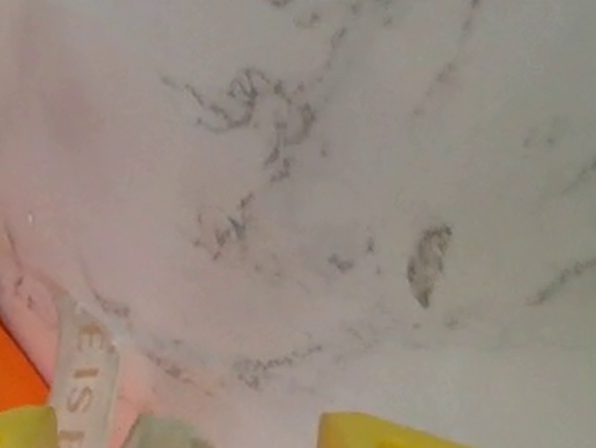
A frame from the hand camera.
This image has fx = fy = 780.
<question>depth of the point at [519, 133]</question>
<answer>0.093 meters</answer>
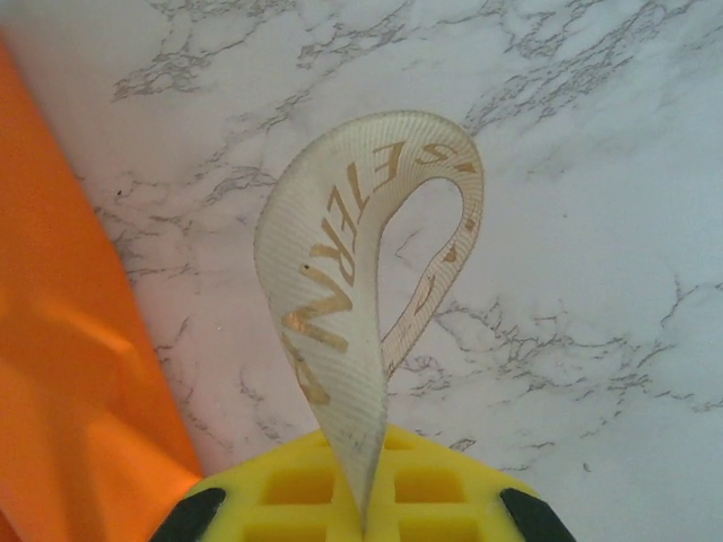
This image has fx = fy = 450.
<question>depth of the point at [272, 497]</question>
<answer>0.068 meters</answer>
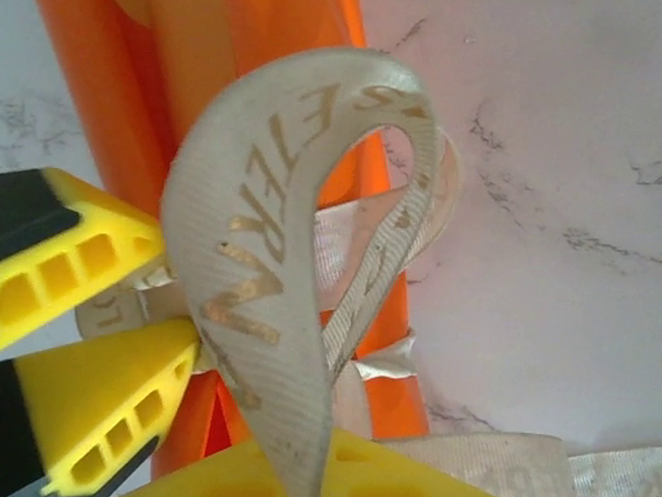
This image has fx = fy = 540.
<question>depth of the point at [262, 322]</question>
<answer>0.069 meters</answer>
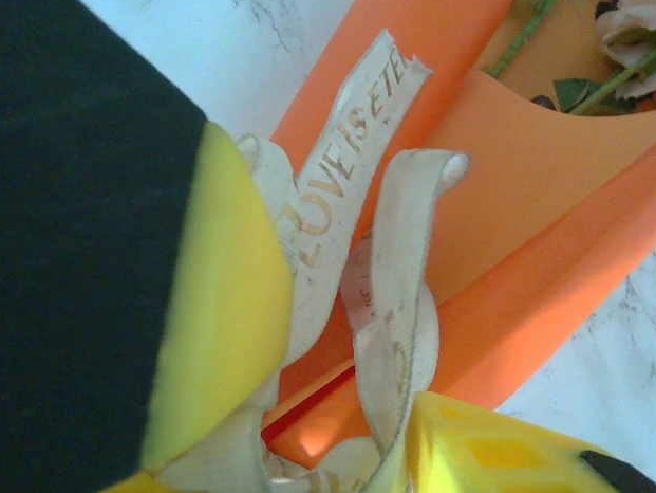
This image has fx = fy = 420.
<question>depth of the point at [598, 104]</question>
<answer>0.210 meters</answer>
